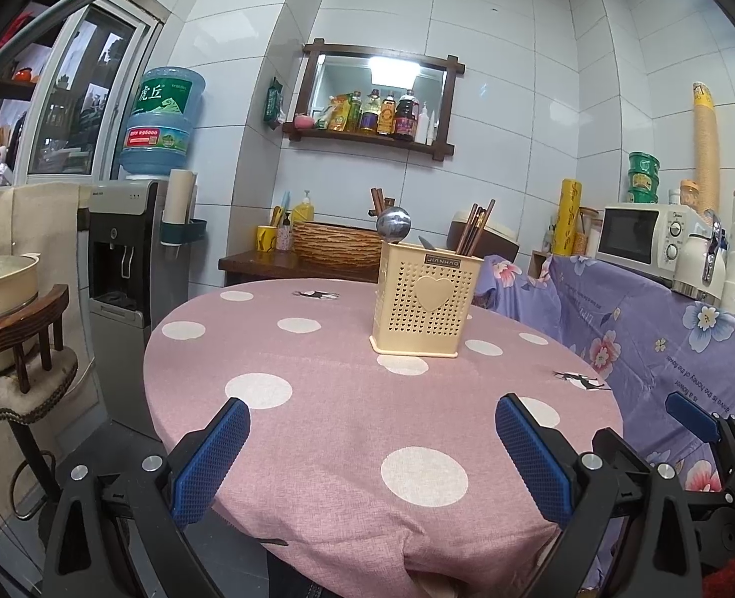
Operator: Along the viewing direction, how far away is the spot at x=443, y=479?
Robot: In this image, the depth of the spot at x=443, y=479 is roughly 0.209 m.
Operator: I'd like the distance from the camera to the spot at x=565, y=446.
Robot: Seen from the camera, the spot at x=565, y=446 lies at a depth of 0.068 m.
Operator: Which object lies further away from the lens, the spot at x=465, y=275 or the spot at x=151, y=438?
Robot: Between the spot at x=465, y=275 and the spot at x=151, y=438, the object deeper in the scene is the spot at x=151, y=438.
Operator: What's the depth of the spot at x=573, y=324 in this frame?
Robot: Measured from the camera, the spot at x=573, y=324 is 0.919 m away.
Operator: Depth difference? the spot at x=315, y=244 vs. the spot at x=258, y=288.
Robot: With the spot at x=258, y=288 set to zero depth, the spot at x=315, y=244 sits at 0.303 m.
